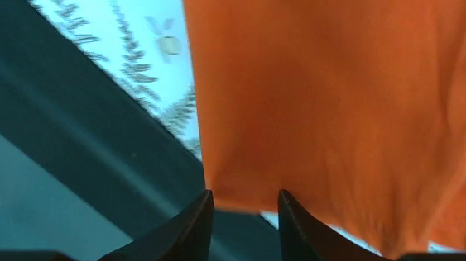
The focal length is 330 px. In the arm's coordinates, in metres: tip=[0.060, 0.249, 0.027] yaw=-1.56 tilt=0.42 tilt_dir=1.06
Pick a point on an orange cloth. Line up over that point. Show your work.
Orange cloth: at (353, 70)
Where the gripper would land: (253, 181)
Offset right in the image: about 0.035 m
Offset up in the image: about 0.061 m
Image right, in the arm's axes = (cos(yaw), sin(yaw)) = (cos(-1.56), sin(-1.56)) = (0.011, -1.000)
Image up, in the arm's axes = (-sin(yaw), cos(yaw)) = (1.000, 0.011)
Move = offset right * image right + offset up * image up = 0.035 * (0.011, -1.000) + 0.061 * (1.000, 0.011) = (0.061, -0.034) m
New position = tip + move = (0.060, 0.249) + (0.061, -0.034) = (0.121, 0.215) m
Length of the move = sqrt(0.061^2 + (-0.034)^2) = 0.070 m
Lined up before the move (within 0.02 m)? 0.070 >= 0.02, so no
